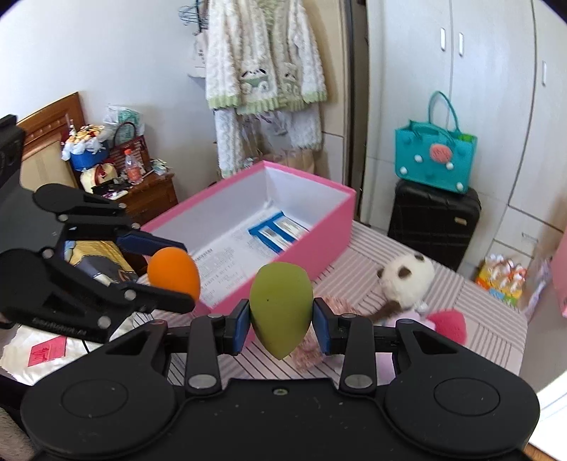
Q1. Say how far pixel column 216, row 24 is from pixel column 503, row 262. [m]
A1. approx 1.530 m

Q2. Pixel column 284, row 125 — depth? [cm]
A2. The depth is 138.4 cm.

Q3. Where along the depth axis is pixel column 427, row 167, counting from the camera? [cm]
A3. The depth is 78.5 cm.

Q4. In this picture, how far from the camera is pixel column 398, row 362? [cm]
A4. Looks like 7.9 cm.

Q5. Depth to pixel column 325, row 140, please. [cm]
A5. Estimated at 129.6 cm.

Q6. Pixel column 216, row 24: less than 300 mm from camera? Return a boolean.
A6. false

